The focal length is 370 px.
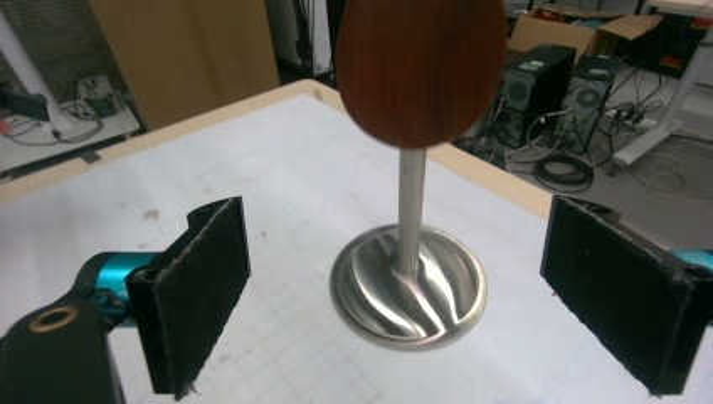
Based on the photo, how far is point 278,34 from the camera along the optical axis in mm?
2286

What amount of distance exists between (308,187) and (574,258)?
40.8 centimetres

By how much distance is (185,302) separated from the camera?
6.9 cm

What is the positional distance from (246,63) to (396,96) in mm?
1922

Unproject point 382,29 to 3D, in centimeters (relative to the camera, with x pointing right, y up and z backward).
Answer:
(1.5, 9.7, -20.6)

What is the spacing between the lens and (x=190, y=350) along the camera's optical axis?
0.07 meters

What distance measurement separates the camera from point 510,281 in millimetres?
340

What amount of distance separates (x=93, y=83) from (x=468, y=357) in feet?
8.13

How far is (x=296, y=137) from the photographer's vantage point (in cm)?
58.4

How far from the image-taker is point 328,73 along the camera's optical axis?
86.52 inches

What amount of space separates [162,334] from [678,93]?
198.8 centimetres

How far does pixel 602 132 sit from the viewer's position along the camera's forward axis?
1735 mm

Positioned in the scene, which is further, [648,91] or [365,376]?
[648,91]

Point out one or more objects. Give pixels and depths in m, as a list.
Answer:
- spoon bowl [421, 66]: 0.215 m

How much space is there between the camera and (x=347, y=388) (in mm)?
276

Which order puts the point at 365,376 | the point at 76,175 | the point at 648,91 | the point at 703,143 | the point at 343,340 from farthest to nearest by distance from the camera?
the point at 648,91, the point at 703,143, the point at 76,175, the point at 343,340, the point at 365,376

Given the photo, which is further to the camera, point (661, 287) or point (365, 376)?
point (365, 376)

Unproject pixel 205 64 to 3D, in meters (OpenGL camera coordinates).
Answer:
(-0.753, 0.685, -1.825)
